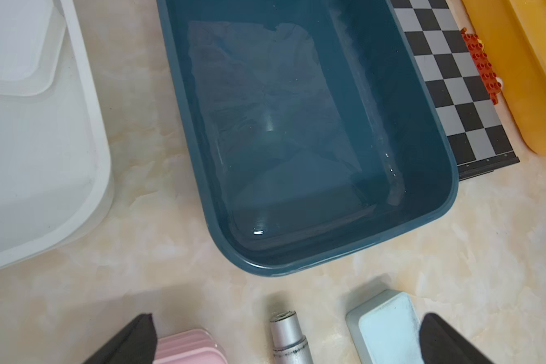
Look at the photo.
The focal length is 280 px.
How far does the hand need to go straight ahead to be even with the dark blue bin located at (324, 164)?
=> I'd say 21.9 cm.
So if I just push forward from here, do I pass within 2 cm of the dark blue bin located at (324, 164)?
=> no
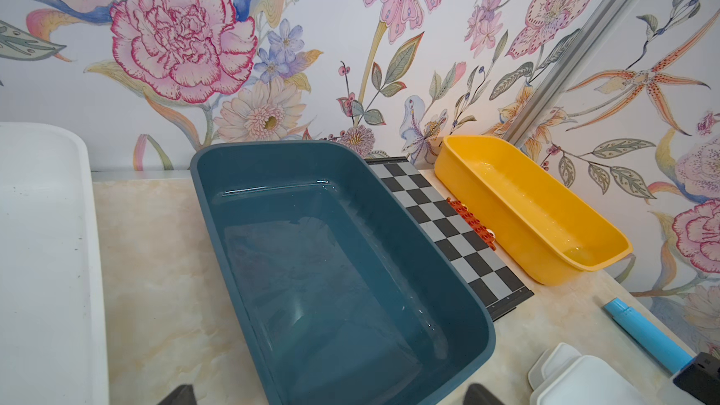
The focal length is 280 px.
How far does the hand need to go straight ahead to be even with the dark blue bin located at (366, 326)?
=> I'd say 18.9 cm.
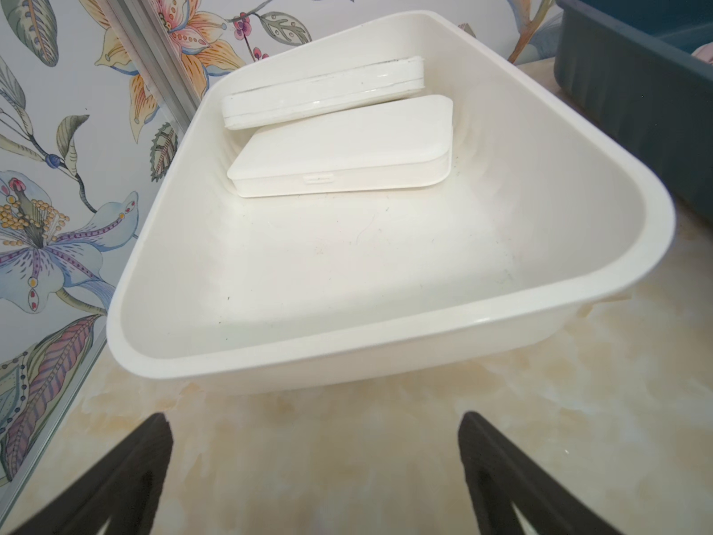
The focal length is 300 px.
How far does the hand need to go straight ahead to be even with the dark blue bin located at (669, 104)?
=> I'd say 11.8 cm.
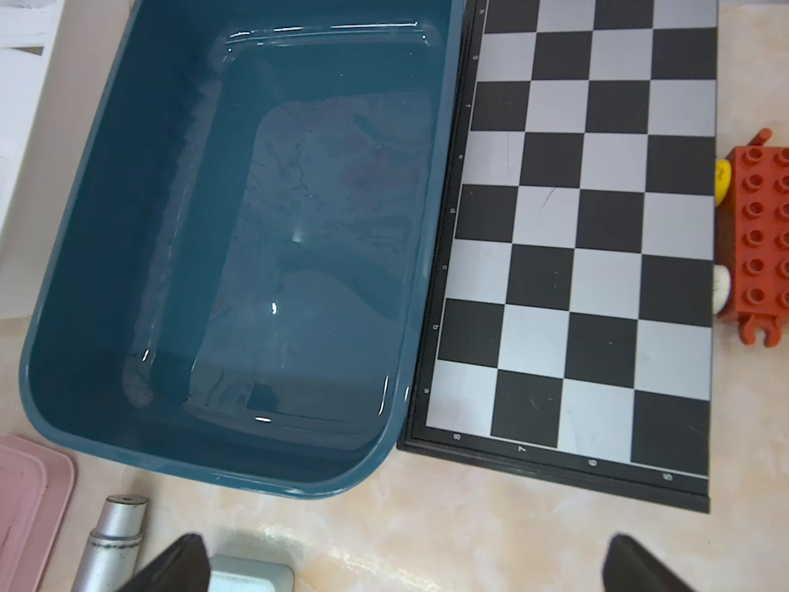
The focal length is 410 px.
How far does the hand need to go straight ahead to be even with the pink case located at (5, 490)?
=> I'd say 14.4 cm.
